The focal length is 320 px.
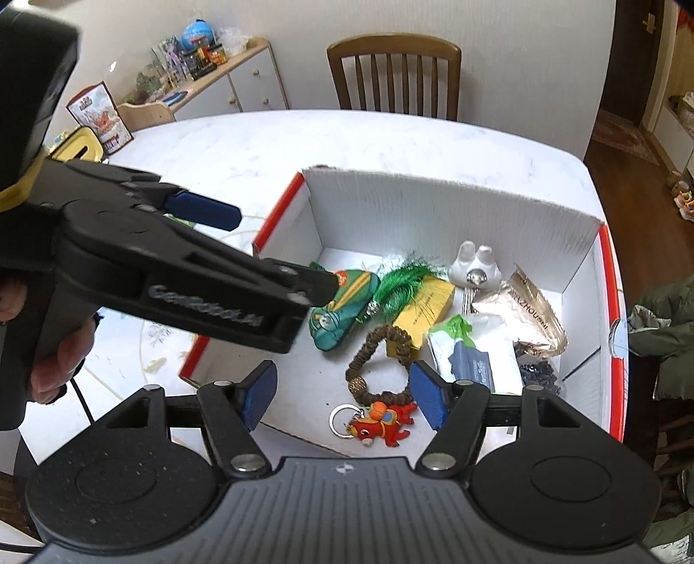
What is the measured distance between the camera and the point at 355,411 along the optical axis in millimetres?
261

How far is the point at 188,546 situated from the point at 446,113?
1.181 meters

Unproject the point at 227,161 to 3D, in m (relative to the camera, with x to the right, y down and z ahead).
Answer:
(-0.207, -0.229, 0.523)

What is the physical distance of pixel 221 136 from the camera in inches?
23.24

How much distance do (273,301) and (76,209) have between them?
6.9 centimetres

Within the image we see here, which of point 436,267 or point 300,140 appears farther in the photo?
point 300,140

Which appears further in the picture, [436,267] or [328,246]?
[328,246]

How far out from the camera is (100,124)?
63.6cm

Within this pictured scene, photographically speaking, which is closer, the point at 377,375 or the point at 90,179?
the point at 90,179

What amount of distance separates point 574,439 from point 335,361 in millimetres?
246

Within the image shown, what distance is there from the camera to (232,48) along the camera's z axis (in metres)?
0.931

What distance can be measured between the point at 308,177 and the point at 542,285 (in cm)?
25.6

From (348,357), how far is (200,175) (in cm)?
43.7

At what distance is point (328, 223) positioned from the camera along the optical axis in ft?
1.089

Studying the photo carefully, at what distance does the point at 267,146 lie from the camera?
524 mm

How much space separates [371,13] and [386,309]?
110.8 cm

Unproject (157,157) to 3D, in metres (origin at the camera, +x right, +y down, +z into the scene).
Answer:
(-0.427, -0.305, 0.614)

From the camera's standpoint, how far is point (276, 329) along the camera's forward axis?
9.8cm

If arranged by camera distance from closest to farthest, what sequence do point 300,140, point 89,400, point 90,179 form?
point 90,179, point 89,400, point 300,140

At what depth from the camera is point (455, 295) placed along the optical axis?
0.302 metres

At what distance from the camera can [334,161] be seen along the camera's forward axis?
464 millimetres

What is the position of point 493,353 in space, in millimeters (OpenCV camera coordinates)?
(113, 48, 224)

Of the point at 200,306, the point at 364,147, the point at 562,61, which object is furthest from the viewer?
the point at 562,61
